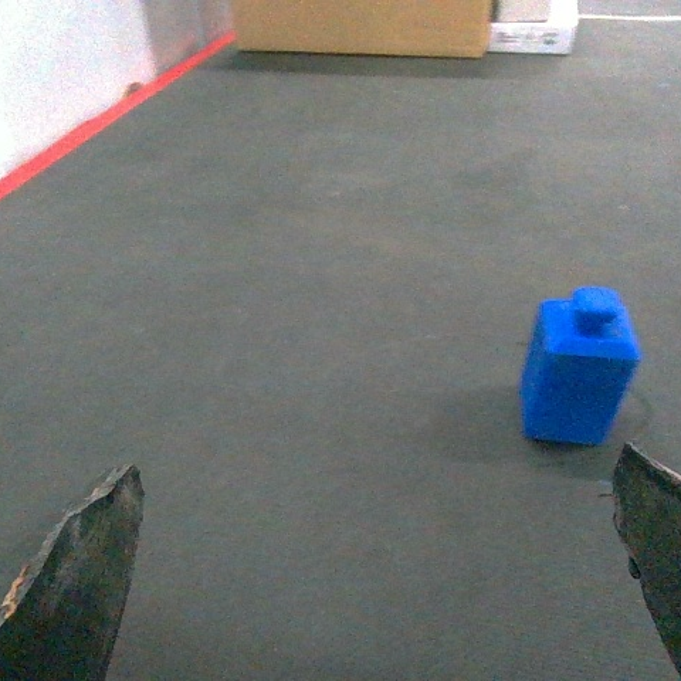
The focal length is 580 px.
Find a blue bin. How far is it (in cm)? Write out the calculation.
Pixel: (583, 358)
Endpoints: (528, 353), (630, 378)
Size in pixels = √((630 - 528)² + (378 - 353)²) = 105 px
Actual size ≈ 5.5 cm
Depth = focal length × actual size / size in pixels = 580 × 5.5 / 105 = 30.4 cm
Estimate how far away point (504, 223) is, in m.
0.549
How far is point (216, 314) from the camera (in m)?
0.458
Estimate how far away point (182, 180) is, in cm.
66.3
